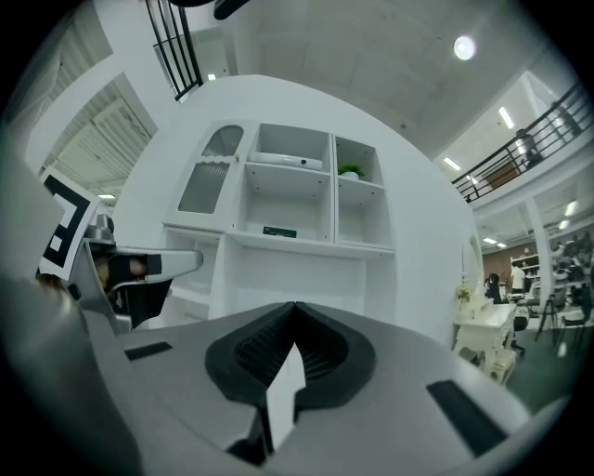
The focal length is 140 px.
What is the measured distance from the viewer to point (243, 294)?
62.8cm

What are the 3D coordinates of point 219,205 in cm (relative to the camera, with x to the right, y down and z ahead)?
(-29.3, -11.0, 47.8)

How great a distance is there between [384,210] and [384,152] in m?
0.874

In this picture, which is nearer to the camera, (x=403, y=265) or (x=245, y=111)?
(x=403, y=265)

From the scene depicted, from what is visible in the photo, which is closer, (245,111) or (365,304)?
(365,304)

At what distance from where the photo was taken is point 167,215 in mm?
444

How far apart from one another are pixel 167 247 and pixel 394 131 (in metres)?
2.242

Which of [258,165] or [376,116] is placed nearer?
[258,165]

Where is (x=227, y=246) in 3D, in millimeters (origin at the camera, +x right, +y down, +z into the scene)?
(-266, 43, 499)

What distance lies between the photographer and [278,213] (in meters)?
0.766

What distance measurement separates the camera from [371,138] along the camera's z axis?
1084mm

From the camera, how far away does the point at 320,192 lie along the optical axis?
72.1 centimetres

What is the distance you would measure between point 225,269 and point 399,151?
1.736 metres

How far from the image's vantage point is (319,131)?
66.6 cm

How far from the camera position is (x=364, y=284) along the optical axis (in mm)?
709

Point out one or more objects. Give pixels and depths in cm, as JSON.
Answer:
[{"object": "small green plant", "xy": [350, 168], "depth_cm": 68.4}]

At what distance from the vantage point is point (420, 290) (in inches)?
28.69

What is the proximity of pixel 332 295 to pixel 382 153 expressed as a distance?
123.7 centimetres
